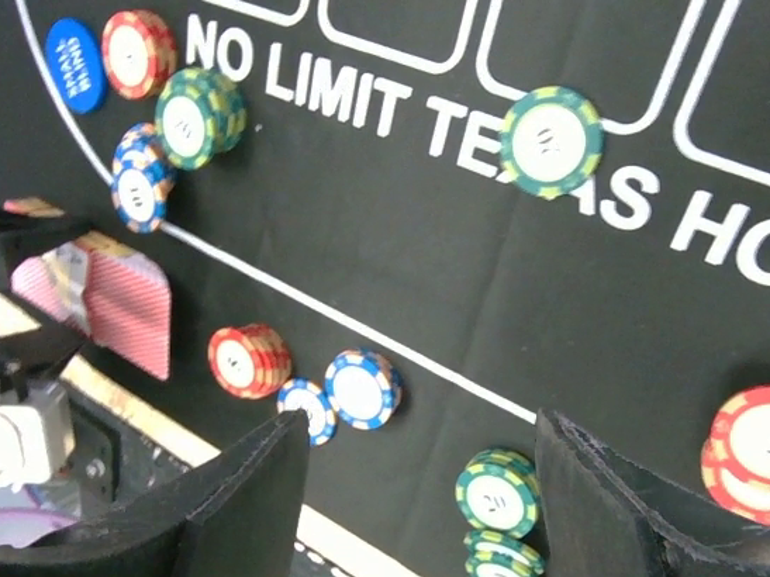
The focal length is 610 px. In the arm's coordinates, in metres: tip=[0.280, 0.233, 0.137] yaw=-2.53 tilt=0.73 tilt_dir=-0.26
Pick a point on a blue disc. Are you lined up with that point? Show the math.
Blue disc: pixel (71, 45)
Going straight down, the gripper lands at: (570, 336)
Gap right in the picture ≈ -0.289 m
Gap up in the picture ≈ 0.137 m
Picture right, in the arm's axes = (cos(yaw), sin(yaw)) = (cos(-2.53), sin(-2.53)) = (-0.819, -0.574)
Picture up, in the arm's axes = (-sin(yaw), cos(yaw)) = (0.574, -0.819)
Move = gap right × picture right + gap up × picture up = -0.289 × (-0.819, -0.574) + 0.137 × (0.574, -0.819) = (0.315, 0.054) m
New position = tip + move = (0.280, 0.233) + (0.315, 0.054) = (0.595, 0.287) m
Distance to move = √(0.315² + 0.054²) = 0.320 m
Lined up (within 0.02 m)? 0.320 ≥ 0.02, so no
